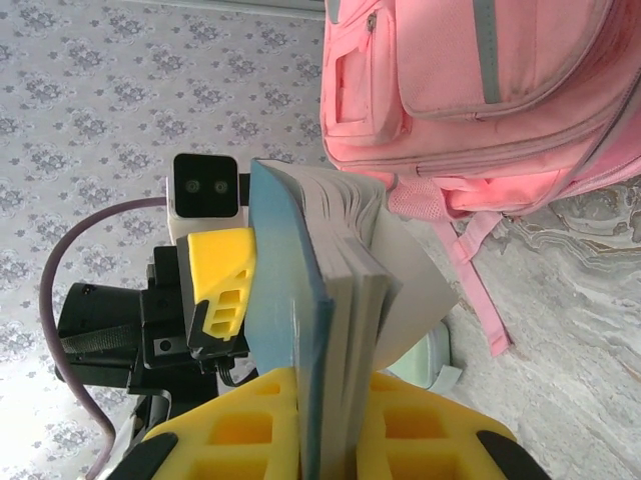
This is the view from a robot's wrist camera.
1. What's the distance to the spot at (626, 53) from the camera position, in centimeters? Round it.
17 cm
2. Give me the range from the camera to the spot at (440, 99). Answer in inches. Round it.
10 in
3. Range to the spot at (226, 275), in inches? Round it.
7 in
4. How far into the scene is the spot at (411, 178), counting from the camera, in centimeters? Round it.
36 cm
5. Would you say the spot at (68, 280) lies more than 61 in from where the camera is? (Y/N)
N
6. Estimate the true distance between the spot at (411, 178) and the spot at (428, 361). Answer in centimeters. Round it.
19 cm
